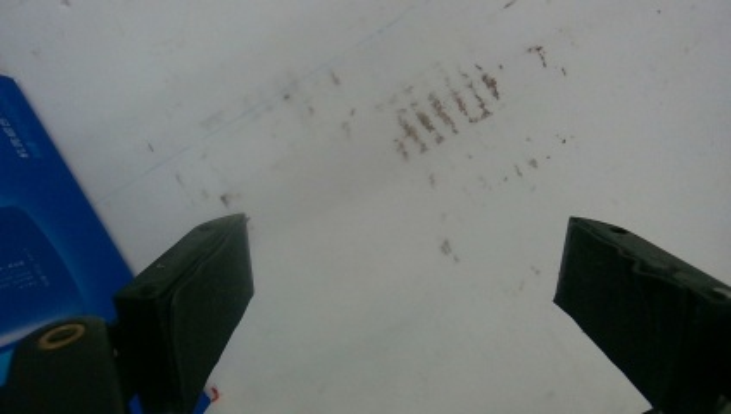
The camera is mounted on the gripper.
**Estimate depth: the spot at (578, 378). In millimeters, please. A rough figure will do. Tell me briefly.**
Maybe 246 millimetres.

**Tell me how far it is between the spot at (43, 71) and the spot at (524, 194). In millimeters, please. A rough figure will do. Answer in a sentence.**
My estimate is 312 millimetres.

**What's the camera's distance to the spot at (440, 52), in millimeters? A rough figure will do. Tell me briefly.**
Close to 225 millimetres.

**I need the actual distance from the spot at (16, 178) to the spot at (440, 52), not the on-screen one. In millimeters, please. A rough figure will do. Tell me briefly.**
Straight line: 249 millimetres.

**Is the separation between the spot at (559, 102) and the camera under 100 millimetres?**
no

